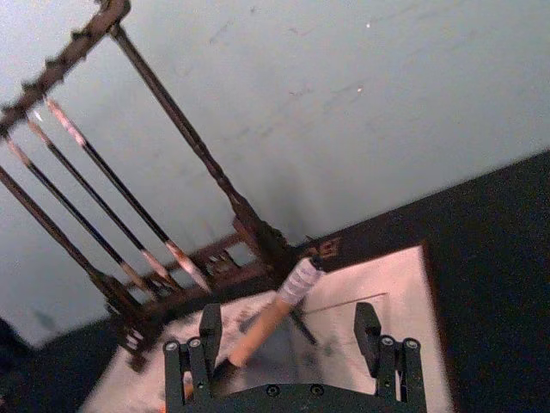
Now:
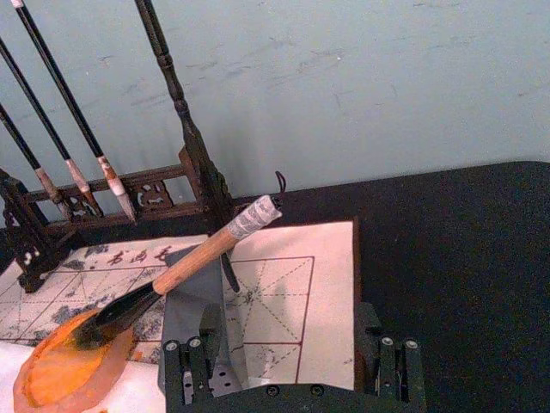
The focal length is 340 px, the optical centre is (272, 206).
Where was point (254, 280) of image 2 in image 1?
[330, 329]
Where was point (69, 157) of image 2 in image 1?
[144, 249]
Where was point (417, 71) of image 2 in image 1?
[444, 76]
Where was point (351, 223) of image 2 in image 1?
[419, 247]
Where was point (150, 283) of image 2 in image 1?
[226, 357]
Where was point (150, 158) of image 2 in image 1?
[214, 227]
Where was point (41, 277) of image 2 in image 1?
[144, 356]
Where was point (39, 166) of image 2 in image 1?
[123, 262]
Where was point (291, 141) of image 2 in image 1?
[337, 178]
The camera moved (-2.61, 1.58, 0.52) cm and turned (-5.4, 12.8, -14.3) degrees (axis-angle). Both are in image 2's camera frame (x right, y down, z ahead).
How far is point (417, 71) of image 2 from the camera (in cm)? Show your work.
Match in image 1: (444, 76)
Lens distortion: small
With the camera's turn undone = (444, 76) rotated by (5.4, -12.8, 14.3) degrees = (390, 88)
Parallax in x = 390 - 417 = -27 px
Pixels from centre = 390 - 272 = 118 px
Depth = (focal length × move right - pixels from centre × move ahead) / parallax = (340 × (-2.61) - 118 × 0.52) / (-27) = (-887.4 - 61.36) / (-27) = -948.76 / (-27) = 35.1 cm
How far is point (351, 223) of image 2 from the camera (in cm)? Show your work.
Match in image 1: (419, 247)
Lens distortion: small
With the camera's turn undone = (419, 247) rotated by (5.4, -12.8, 14.3) degrees = (326, 237)
Parallax in x = 326 - 351 = -25 px
Pixels from centre = 326 - 272 = 54 px
Depth = (focal length × move right - pixels from centre × move ahead) / parallax = (340 × (-2.61) - 54 × 0.52) / (-25) = (-887.4 - 28.08) / (-25) = -915.48 / (-25) = 36.6 cm
